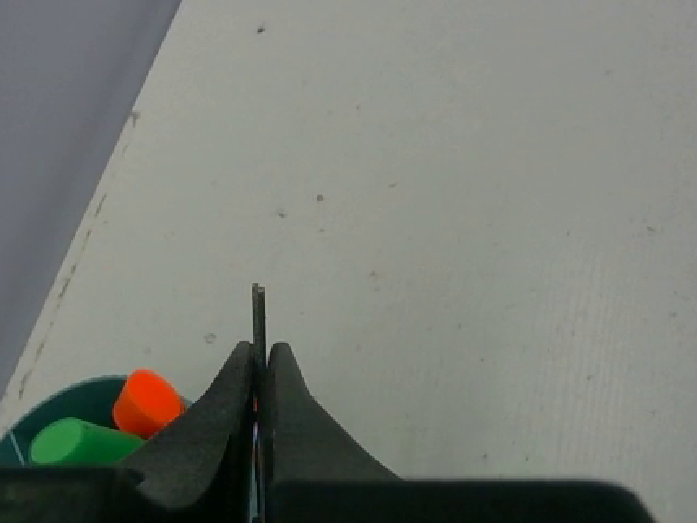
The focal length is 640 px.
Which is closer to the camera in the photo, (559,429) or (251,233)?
(559,429)

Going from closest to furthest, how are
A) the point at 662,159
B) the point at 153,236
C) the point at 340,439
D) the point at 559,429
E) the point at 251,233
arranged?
the point at 340,439 < the point at 559,429 < the point at 662,159 < the point at 251,233 < the point at 153,236

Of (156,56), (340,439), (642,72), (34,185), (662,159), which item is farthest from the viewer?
(156,56)

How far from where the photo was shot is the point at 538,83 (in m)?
0.37

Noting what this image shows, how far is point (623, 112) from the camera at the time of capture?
0.34m

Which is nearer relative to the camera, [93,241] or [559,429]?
[559,429]

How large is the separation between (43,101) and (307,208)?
252 millimetres

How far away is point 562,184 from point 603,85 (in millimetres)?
65

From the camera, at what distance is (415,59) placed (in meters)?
0.42

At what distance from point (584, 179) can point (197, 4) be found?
39.3cm

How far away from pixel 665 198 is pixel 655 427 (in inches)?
4.32

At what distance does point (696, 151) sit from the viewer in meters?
0.32

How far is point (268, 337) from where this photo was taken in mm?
358

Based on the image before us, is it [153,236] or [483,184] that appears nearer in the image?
[483,184]

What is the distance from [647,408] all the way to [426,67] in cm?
24.5

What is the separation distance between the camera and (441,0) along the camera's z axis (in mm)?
438

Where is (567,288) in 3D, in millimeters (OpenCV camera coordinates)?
(102, 13, 305)

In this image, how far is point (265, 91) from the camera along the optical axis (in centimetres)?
46.6

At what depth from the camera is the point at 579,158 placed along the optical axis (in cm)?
33.8

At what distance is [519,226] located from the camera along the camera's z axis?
0.33 metres

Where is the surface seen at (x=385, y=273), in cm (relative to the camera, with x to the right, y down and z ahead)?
(2.0, 0.7, 34.8)

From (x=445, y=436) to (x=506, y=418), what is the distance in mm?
28

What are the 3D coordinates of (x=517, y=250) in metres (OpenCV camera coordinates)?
(0.084, -0.005, 0.325)
